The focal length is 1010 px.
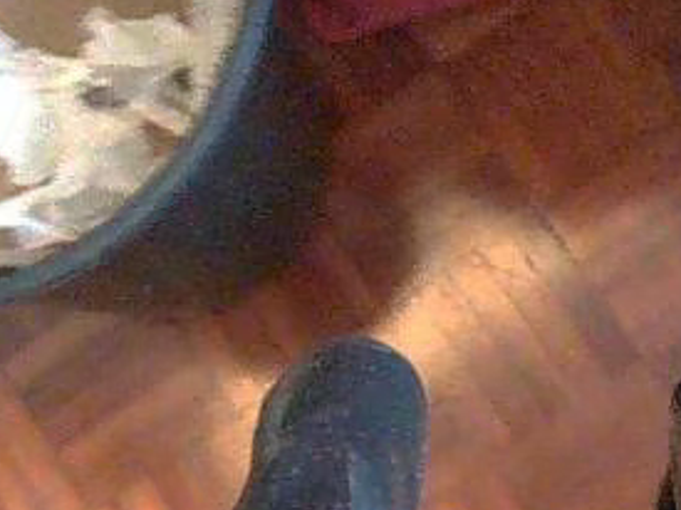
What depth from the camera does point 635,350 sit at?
62.4 cm

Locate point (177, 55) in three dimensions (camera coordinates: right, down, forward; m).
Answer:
(-0.084, -0.103, 0.551)

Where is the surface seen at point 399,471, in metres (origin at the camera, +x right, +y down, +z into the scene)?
(0.005, 0.017, 0.079)

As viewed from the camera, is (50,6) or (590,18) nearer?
(50,6)

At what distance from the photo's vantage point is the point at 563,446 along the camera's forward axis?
620 mm

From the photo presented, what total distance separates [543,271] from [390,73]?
0.17 m

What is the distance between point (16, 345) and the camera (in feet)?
2.35

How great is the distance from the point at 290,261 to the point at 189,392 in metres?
0.11

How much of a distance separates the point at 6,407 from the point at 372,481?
2.234ft

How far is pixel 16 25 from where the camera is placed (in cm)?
56.3

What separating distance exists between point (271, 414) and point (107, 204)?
1.553 ft

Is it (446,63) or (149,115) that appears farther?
(446,63)

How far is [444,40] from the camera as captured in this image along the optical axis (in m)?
0.70

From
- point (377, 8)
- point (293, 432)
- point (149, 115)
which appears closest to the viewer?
point (293, 432)

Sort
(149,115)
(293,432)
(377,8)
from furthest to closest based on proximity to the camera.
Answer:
(377,8) → (149,115) → (293,432)

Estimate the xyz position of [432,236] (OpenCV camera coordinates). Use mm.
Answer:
(61, -12, 670)

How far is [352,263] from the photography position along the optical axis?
67.8 cm

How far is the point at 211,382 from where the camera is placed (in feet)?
2.23

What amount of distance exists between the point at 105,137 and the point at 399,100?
0.734ft

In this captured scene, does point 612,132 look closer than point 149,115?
No

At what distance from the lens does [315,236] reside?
0.69 meters

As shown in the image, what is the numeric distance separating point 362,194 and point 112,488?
0.26 m

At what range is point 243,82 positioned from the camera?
0.42 meters
